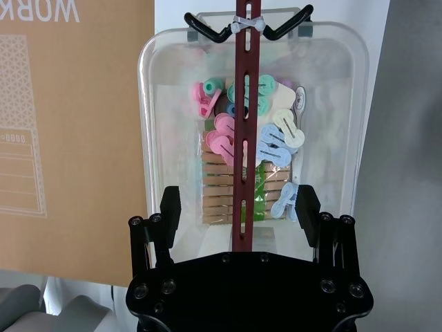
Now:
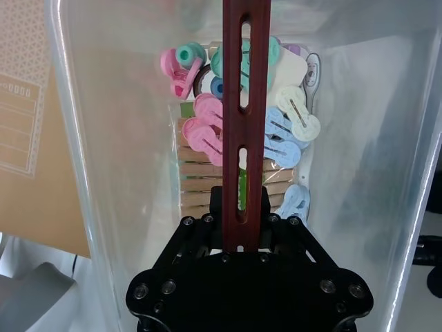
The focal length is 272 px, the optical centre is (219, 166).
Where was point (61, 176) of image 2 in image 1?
[69, 210]
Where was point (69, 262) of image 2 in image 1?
[107, 293]
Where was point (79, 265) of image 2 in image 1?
[116, 295]
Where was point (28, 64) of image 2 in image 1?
[16, 112]
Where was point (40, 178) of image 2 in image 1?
[52, 216]
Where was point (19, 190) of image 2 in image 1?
[38, 231]
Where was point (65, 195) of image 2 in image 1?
[77, 227]
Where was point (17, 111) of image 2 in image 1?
[18, 158]
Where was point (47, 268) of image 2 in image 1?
[81, 300]
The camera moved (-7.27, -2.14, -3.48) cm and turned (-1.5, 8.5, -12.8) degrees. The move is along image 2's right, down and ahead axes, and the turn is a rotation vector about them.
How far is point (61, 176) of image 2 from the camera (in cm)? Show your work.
Same point in image 1: (69, 210)
Lens distortion: small
Without the rotation = (69, 210) rotated by (1.5, -8.5, 12.8) degrees = (6, 164)
Disparity in x = 6 − 61 = -55 px
Pixels from centre = 6 − 219 = -213 px
Depth = (focal length × move right − pixels from centre × move ahead) / disparity = (272 × (-7.27) − (-213) × (-3.48)) / (-55) = (-1977.44 − 741.24) / (-55) = -2718.68 / (-55) = 49.4 cm
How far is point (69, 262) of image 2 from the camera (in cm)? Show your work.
Same point in image 1: (107, 293)
Lens distortion: small
Without the rotation = (107, 293) rotated by (1.5, -8.5, 12.8) degrees = (31, 260)
Disparity in x = 31 − 69 = -38 px
Pixels from centre = 31 − 219 = -188 px
Depth = (focal length × move right − pixels from centre × move ahead) / disparity = (272 × (-7.27) − (-188) × (-3.48)) / (-38) = (-1977.44 − 654.24) / (-38) = -2631.68 / (-38) = 69.3 cm
